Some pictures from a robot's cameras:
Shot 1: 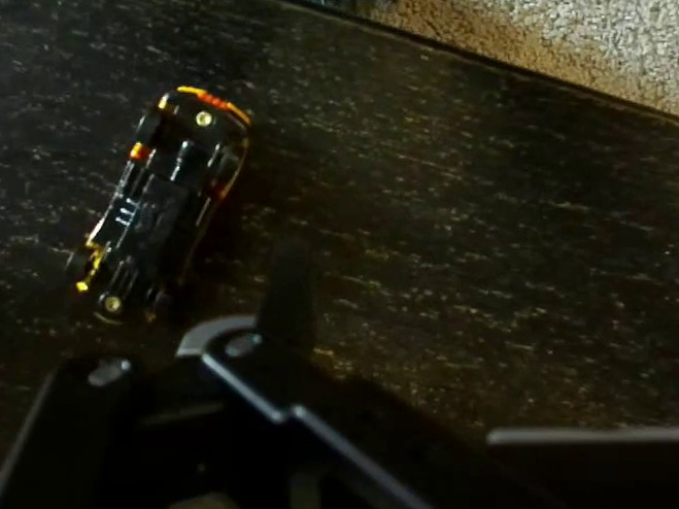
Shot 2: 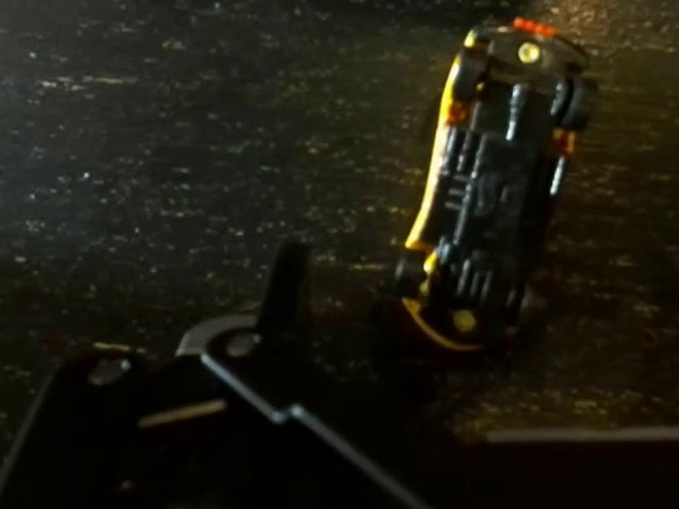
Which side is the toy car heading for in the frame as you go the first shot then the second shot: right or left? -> right
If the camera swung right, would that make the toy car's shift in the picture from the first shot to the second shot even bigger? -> no
